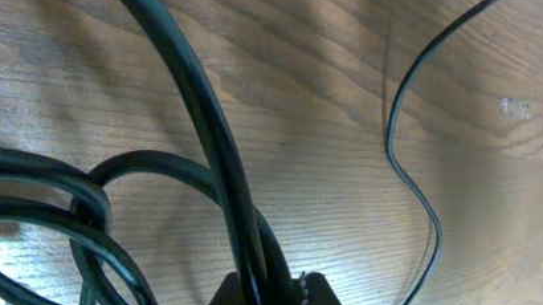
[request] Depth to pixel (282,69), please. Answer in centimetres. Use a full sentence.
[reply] From the viewpoint of this photo, pixel (282,69) is 21.4 cm away.
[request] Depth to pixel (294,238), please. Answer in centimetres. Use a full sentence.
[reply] From the viewpoint of this photo, pixel (294,238) is 26.1 cm away.
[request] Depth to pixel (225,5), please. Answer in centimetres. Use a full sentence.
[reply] From the viewpoint of this photo, pixel (225,5) is 18.3 cm away.
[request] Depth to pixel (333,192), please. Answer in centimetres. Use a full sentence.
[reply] From the viewpoint of this photo, pixel (333,192) is 27.2 cm away.
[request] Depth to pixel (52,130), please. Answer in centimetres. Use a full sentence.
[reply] From the viewpoint of this photo, pixel (52,130) is 15.4 cm away.
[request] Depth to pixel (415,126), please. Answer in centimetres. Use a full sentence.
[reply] From the viewpoint of this photo, pixel (415,126) is 31.0 cm away.
